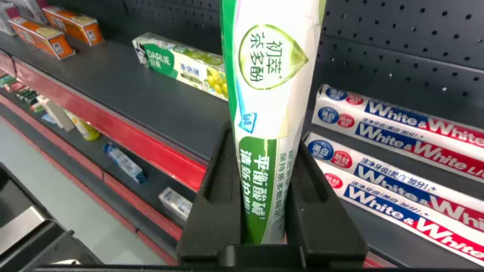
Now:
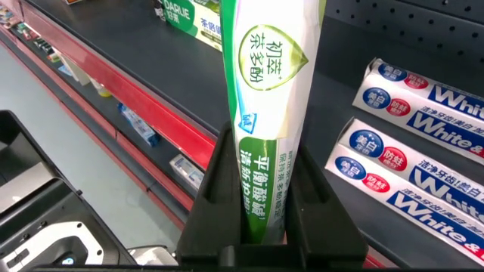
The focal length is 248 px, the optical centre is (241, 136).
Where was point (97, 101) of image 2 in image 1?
[83, 145]
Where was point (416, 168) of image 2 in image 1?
[359, 165]
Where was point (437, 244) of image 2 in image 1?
[385, 224]
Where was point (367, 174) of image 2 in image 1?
[324, 175]
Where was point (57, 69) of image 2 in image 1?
[41, 118]
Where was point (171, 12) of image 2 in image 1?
[153, 60]
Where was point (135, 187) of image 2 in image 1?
[123, 229]
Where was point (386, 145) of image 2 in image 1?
[335, 150]
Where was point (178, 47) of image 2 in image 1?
[161, 88]
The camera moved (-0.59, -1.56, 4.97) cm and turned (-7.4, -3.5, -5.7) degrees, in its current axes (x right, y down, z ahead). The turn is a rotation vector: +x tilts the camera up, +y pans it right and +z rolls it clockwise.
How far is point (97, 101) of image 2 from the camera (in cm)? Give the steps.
In image 1: (83, 145)
Lens distortion: small
Corrected for the turn = (83, 145) rotated by (7.4, 3.5, 5.7) degrees = (104, 99)
Parallax in x = 104 - 97 = 7 px, too small to triangulate
Estimated depth ~ 97.8 cm
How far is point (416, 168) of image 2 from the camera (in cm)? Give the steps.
In image 1: (359, 165)
Lens distortion: small
Corrected for the turn = (359, 165) rotated by (7.4, 3.5, 5.7) degrees = (375, 146)
Parallax in x = 375 - 416 = -41 px
Pixels from centre = 375 - 241 = 134 px
Depth = (focal length * move right - pixels from centre * move ahead) / parallax = (248 * (-0.59) - 134 * 4.97) / (-41) = (-146.32 - 665.98) / (-41) = -812.3 / (-41) = 19.8 cm
